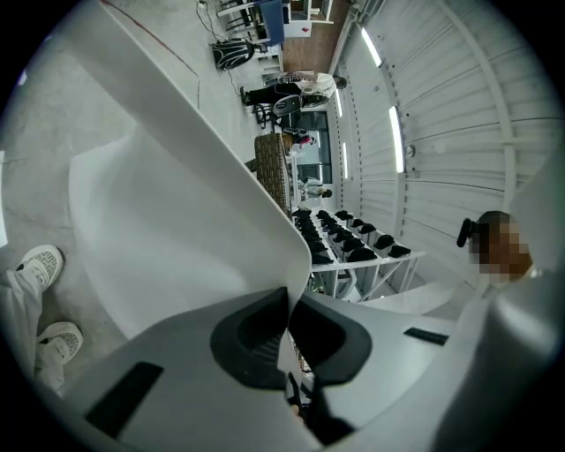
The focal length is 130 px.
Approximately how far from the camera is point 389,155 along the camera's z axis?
2440mm

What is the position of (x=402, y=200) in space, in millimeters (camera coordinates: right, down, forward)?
(2562, -513, 2317)

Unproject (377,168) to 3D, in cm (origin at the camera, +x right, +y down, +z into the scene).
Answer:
(252.5, -152.4, 302.3)

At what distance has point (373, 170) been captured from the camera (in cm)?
321.8

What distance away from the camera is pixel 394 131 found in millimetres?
2066

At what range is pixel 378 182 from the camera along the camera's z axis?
310.6cm

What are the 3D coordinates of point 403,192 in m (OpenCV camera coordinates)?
(2.542, -0.675, 2.255)

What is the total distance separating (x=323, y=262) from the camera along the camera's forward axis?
111.5cm

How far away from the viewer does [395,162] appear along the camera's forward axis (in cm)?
232.5

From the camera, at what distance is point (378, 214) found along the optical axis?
3325 millimetres

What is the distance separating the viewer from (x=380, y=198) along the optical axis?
3.141 metres

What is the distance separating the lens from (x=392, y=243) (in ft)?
4.577
